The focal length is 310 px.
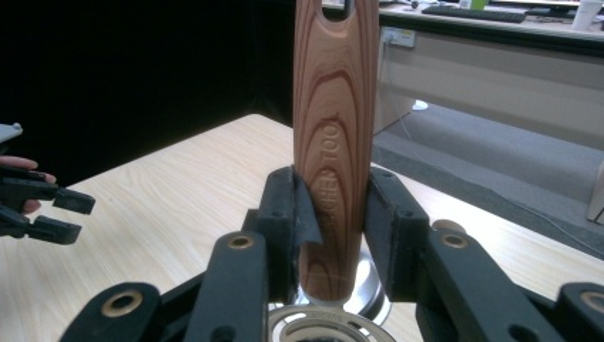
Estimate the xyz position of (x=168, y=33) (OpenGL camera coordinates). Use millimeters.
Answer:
(-455, 478, -1061)

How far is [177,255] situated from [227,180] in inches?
6.84

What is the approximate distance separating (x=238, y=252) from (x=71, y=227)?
340mm

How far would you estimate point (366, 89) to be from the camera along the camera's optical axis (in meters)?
0.09

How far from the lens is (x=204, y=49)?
1200 mm

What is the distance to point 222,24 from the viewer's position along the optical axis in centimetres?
121.9

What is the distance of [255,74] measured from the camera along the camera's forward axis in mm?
1456

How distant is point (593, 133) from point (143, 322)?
1.61m

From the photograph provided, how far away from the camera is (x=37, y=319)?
0.35 m

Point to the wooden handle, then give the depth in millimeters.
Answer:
(335,150), 91 millimeters

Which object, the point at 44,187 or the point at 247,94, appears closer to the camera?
the point at 44,187

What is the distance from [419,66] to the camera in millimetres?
1473

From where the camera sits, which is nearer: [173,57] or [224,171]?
[224,171]

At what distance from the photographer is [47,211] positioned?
19.48 inches

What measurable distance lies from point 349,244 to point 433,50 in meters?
1.53

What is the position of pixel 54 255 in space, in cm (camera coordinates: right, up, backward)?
(-34.3, -11.7, -42.7)

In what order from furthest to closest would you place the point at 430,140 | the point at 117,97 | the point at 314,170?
the point at 430,140 → the point at 117,97 → the point at 314,170

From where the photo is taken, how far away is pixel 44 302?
0.37 meters
